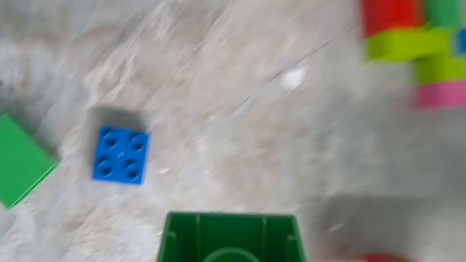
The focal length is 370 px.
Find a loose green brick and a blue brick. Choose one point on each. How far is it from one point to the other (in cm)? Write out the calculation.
Loose green brick: pixel (6, 159), depth ≈ 20.6 cm
Blue brick: pixel (120, 154), depth ≈ 23.5 cm
Difference in the image plane ≈ 5.5 cm
Depth difference = 23.5 - 20.6 = 2.9 cm
Distance = √(difference in the image plane² + depth difference²) = √(5.5² + 2.9²) = 6.2 cm
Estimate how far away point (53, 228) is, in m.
0.236
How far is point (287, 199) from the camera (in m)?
0.282
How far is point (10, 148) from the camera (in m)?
0.207
